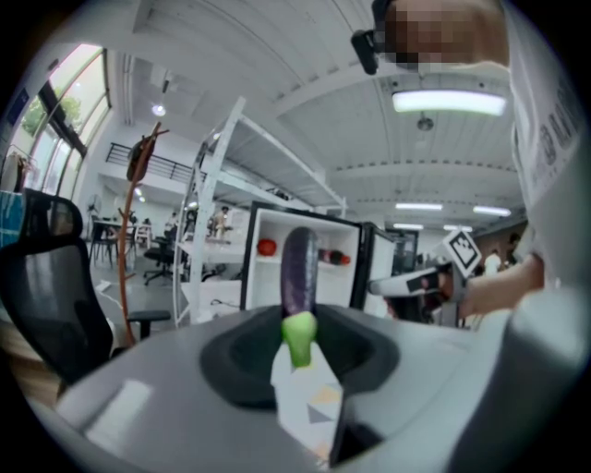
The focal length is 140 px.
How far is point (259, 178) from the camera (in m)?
1.54
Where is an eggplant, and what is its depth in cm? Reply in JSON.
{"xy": [300, 322], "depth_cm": 9.4}
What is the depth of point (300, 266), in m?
0.11
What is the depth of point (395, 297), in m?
0.19
